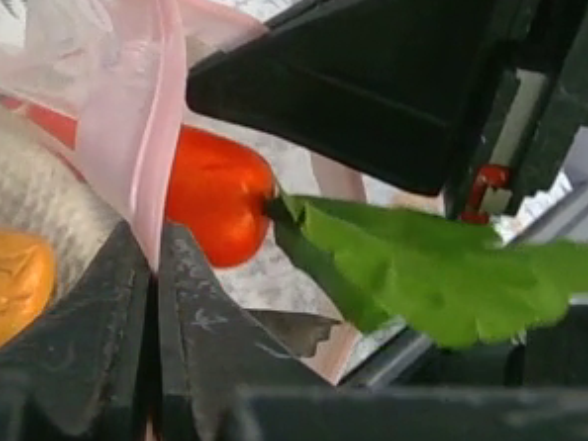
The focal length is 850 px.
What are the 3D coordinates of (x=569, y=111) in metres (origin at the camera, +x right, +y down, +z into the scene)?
(0.067, -0.027, 0.220)

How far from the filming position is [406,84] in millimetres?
241

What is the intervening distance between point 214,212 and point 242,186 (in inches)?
0.40

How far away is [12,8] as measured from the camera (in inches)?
18.03

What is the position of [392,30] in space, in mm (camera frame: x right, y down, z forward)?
(26, -51, 232)

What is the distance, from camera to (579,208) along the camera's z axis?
820mm

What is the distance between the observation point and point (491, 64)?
0.227m

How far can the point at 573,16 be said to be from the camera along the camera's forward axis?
0.699 ft

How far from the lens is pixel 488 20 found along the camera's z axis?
22.1 centimetres

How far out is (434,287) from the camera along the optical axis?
0.207m

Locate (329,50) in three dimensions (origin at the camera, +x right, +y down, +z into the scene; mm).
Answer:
(9, -48, 240)

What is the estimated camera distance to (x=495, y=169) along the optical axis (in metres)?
0.234

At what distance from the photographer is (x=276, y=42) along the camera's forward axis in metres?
0.243
